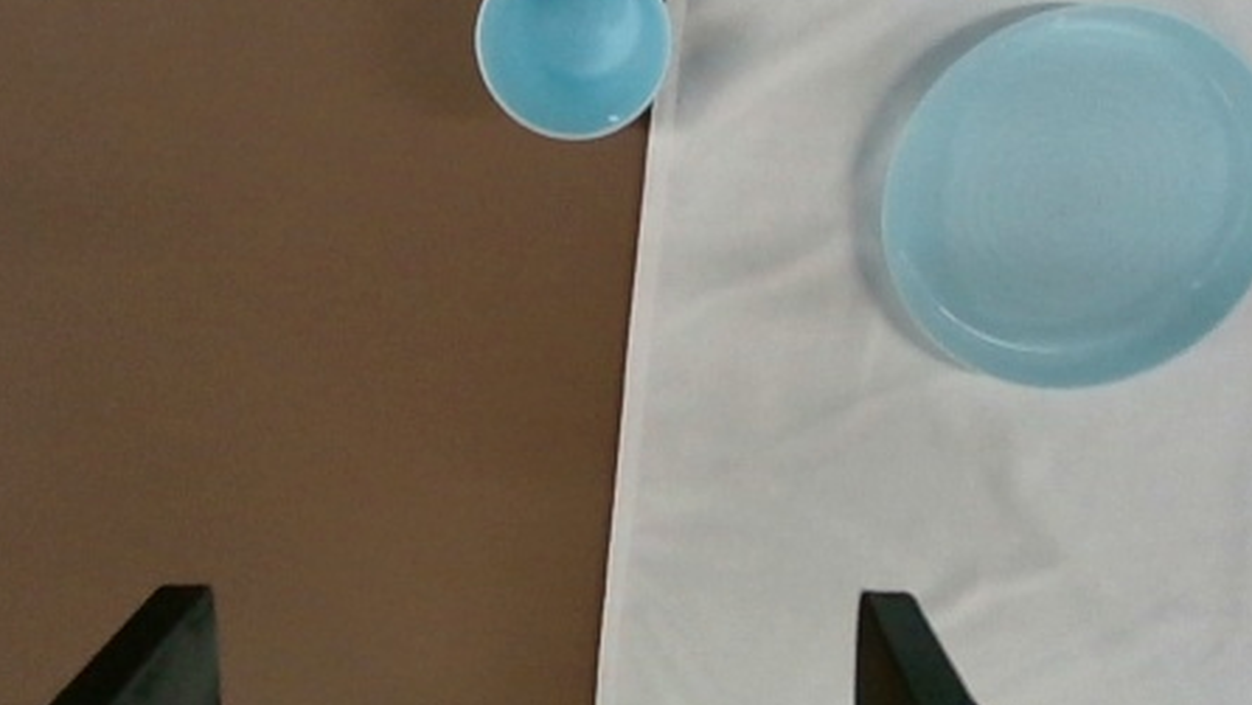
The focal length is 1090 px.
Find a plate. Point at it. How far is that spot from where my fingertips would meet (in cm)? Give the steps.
Where the fingertips would meet: at (535, 651), depth ≈ 16.4 cm
Plate: at (1084, 192), depth ≈ 51.2 cm
Ahead = object depth - fingertip depth = 51.2 - 16.4 = 34.8 cm
Right of the fingertips ≈ 23.7 cm
Down from the fingertips ≈ -8.5 cm
Straight-line distance = √(ahead² + right² + down²) = √(34.8² + 23.7² + (-8.5)²) = 43.0 cm
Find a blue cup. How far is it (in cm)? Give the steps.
Pixel: (574, 23)
Opposite edges: (475, 40), (669, 40)
Apparent size = 669 - 475 = 194 px
Physical size ≈ 8.0 cm
Distance = focal length × physical size / apparent size = 1090 × 8.0 / 194 = 44.9 cm
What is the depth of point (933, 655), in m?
0.127
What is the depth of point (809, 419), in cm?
55.5
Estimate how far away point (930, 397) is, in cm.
54.9
